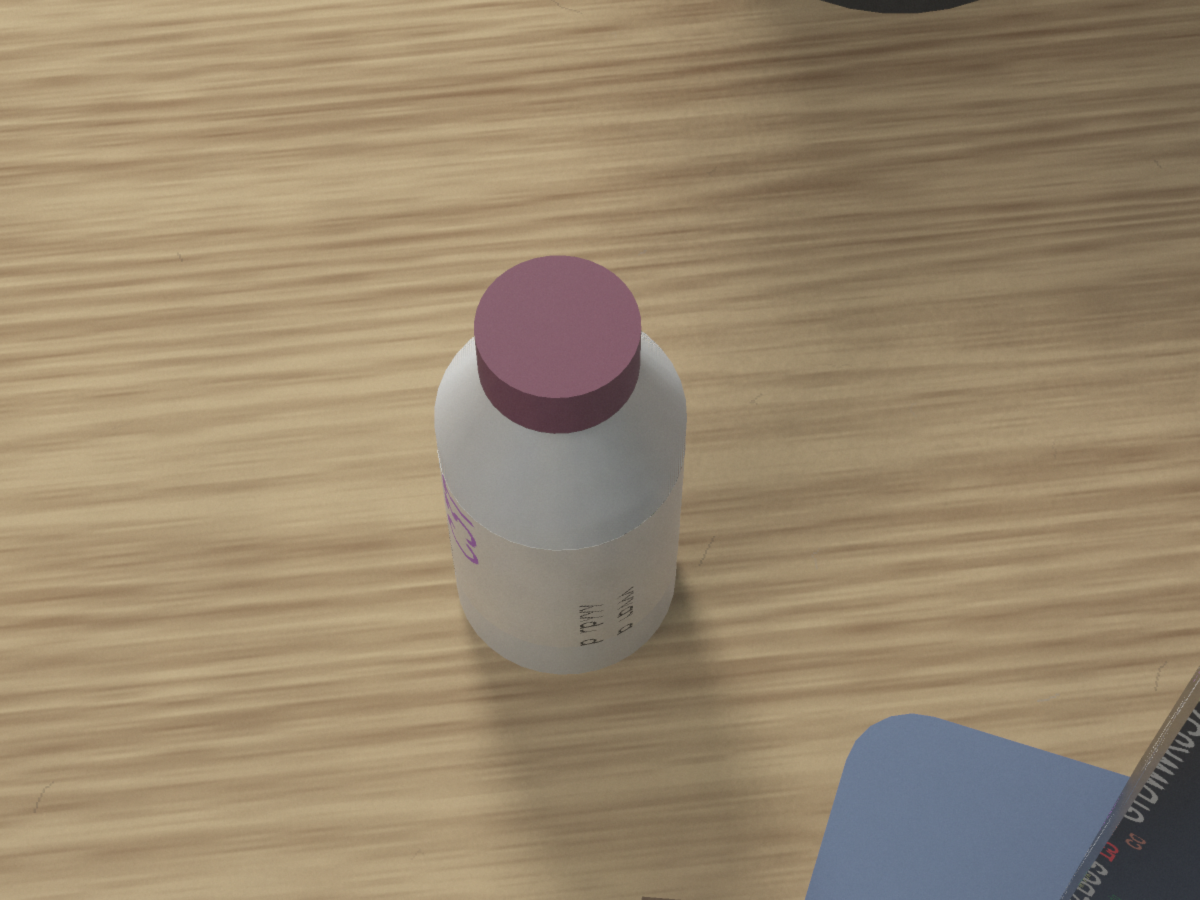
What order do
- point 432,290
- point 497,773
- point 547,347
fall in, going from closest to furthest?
point 547,347
point 497,773
point 432,290

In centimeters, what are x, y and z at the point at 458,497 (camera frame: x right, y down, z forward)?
(-2.7, 0.9, 41.3)

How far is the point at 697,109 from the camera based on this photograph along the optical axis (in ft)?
1.762

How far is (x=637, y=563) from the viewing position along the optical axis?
0.428 m

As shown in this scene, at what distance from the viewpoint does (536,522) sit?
40.2cm

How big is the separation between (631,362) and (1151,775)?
127 mm

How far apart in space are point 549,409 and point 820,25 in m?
0.207

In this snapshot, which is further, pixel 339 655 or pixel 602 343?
pixel 339 655

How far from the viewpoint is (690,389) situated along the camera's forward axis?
49.9 cm

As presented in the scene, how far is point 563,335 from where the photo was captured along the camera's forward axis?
384 millimetres

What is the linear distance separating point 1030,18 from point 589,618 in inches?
8.43

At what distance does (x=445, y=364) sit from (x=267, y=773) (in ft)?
0.348

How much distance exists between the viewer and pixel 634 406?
0.396m

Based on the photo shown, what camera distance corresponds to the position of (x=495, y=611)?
44.7cm

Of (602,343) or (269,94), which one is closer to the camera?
(602,343)

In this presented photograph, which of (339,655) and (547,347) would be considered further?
(339,655)

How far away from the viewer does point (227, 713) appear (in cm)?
46.1

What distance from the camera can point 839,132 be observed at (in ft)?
1.751

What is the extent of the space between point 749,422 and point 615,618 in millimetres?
72

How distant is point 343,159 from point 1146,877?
28.6cm

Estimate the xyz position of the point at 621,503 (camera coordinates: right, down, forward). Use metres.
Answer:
(0.004, 0.010, 0.402)

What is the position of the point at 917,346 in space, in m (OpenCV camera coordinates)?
(0.074, -0.024, 0.504)

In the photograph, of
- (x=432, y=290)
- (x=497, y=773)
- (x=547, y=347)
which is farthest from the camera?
(x=432, y=290)
